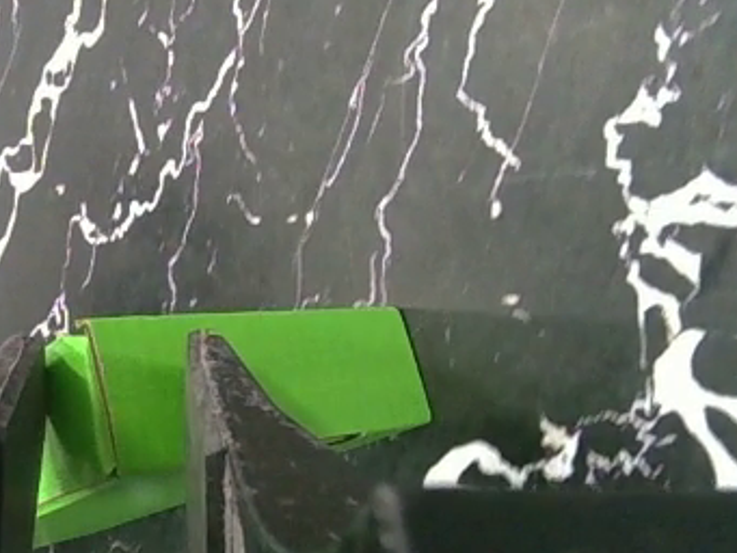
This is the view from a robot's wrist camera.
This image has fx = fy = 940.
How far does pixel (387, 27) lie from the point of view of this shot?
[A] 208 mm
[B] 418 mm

[A]

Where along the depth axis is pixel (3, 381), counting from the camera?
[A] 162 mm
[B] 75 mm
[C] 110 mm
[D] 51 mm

[C]

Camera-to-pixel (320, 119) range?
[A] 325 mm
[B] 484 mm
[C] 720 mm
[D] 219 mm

[D]

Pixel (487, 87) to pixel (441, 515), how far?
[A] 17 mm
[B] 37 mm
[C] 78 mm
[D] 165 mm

[D]

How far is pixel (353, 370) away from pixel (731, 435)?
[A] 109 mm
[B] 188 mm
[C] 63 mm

[C]

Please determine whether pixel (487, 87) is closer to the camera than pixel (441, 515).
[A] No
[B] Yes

[A]

